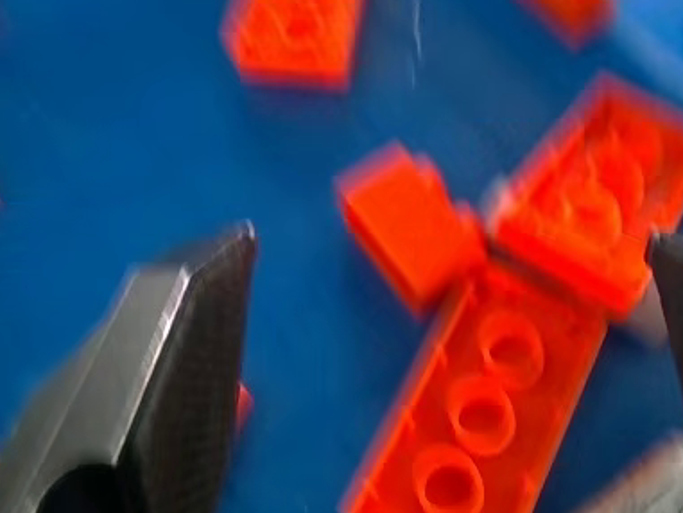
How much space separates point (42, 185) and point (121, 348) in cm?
14.2

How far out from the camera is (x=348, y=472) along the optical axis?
15.6 cm

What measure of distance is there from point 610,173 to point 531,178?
0.019 m

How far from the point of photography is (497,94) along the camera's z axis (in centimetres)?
19.0

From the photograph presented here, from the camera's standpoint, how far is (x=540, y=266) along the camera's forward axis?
155mm

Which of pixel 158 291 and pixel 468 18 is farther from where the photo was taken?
pixel 468 18

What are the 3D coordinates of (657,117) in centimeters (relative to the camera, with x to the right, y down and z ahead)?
(7.6, -3.4, 16.7)

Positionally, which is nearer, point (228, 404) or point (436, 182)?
point (228, 404)

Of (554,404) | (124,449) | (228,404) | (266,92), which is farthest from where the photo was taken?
(266,92)

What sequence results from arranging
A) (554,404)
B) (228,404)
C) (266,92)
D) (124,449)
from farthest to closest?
1. (266,92)
2. (554,404)
3. (228,404)
4. (124,449)

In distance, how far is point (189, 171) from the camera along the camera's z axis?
0.626 feet

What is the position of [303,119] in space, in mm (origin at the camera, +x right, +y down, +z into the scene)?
(-10, -38, 194)

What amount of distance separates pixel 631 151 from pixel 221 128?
0.350ft

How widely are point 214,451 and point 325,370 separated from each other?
0.087 m

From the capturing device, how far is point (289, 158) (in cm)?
18.9

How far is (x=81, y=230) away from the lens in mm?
187

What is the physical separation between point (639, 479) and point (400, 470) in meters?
0.048

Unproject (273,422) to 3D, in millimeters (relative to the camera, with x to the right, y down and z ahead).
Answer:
(-15, 37, 161)

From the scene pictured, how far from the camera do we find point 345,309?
171mm

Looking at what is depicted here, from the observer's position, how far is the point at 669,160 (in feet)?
0.530

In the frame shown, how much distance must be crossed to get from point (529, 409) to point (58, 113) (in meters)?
0.151

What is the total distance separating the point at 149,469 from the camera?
0.063m

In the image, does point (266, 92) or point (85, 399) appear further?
point (266, 92)
